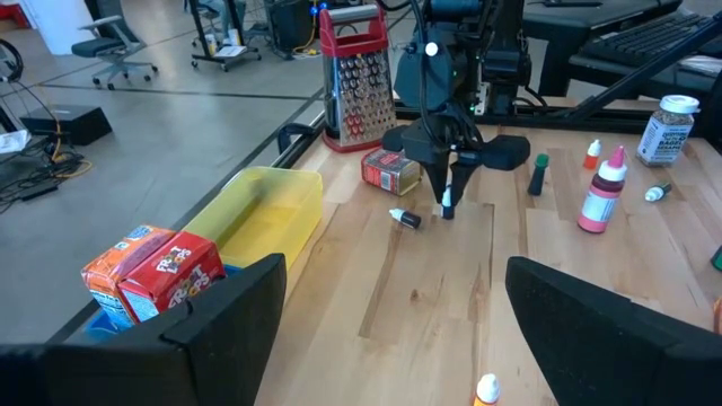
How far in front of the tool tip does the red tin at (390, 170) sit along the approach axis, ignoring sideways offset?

Roughly 15 inches

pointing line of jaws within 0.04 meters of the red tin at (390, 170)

No

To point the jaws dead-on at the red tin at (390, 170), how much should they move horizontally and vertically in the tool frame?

Right by 1 inch, down by 3 inches

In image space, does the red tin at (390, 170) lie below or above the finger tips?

Above

